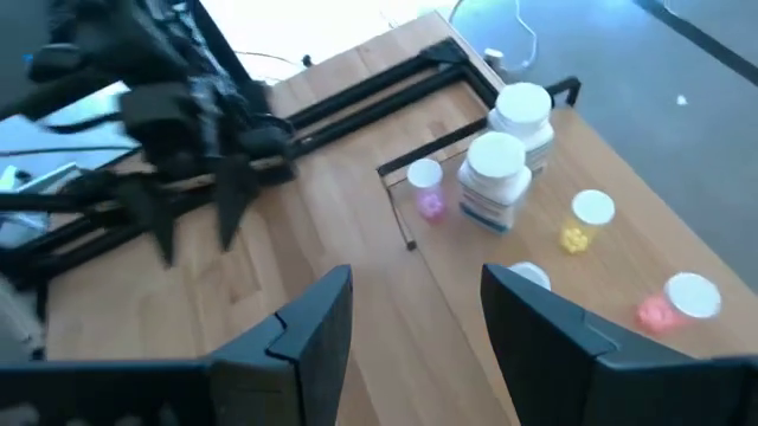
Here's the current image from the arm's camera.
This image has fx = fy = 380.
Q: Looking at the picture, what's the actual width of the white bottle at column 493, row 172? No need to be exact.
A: 5 centimeters
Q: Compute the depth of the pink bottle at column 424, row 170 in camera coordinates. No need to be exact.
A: 34 centimeters
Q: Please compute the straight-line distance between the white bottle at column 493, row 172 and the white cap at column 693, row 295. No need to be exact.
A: 14 centimeters
